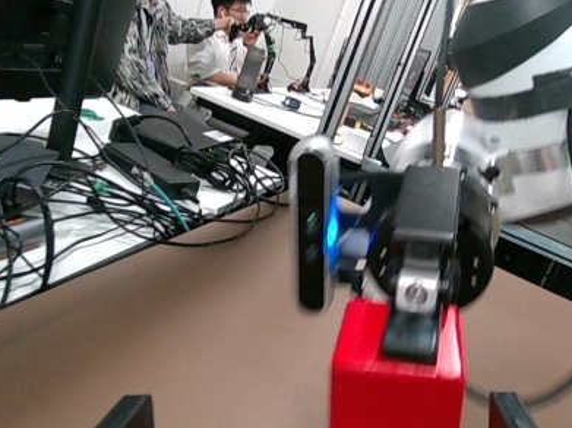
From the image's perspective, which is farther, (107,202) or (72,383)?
(107,202)

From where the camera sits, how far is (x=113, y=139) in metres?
1.206

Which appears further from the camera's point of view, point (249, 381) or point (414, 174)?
point (249, 381)

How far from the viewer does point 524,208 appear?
0.434m

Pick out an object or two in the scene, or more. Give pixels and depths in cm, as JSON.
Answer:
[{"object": "red block", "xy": [398, 403], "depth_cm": 30.1}]

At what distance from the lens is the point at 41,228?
77.3 cm

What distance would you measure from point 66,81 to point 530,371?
0.887 metres

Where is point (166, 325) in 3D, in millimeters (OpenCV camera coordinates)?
(-137, 130, 692)

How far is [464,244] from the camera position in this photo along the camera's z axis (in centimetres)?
35.7

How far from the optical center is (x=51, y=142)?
988mm

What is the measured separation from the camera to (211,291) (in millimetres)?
799

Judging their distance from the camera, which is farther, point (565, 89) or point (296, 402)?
point (296, 402)

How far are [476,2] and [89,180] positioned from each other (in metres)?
0.671

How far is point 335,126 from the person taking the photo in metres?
1.386

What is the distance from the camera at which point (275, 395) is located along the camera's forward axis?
0.632m

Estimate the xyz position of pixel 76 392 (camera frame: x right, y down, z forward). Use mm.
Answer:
(-188, 163, 551)

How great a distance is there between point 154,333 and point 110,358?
0.069 meters

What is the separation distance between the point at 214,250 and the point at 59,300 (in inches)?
11.33
